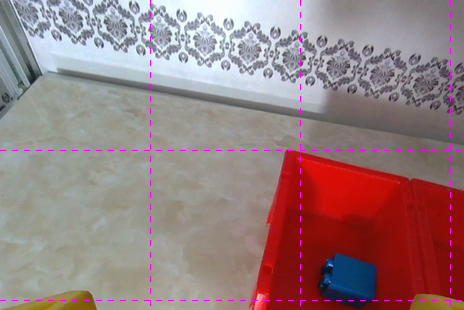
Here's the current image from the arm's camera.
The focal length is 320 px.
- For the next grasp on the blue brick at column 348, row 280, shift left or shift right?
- Right.
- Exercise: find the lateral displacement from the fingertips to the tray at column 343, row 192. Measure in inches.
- 3.5 inches to the right.
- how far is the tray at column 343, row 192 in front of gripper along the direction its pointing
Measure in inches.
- 8.3 inches.
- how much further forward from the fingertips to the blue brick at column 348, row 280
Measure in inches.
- 5.7 inches.
